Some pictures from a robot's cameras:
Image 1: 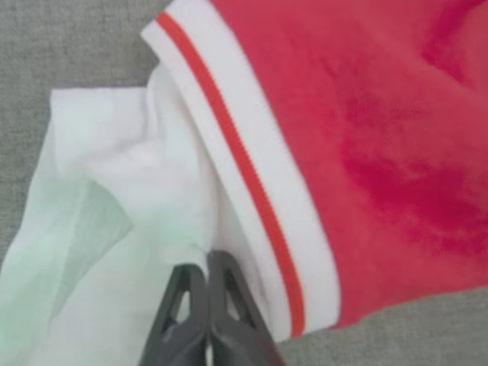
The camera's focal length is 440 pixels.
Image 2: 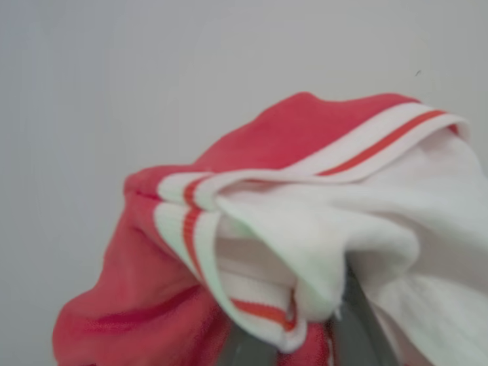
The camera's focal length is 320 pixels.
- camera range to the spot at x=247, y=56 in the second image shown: 18.3 in
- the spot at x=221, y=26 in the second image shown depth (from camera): 18.0 in
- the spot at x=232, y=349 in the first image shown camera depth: 2.7 in
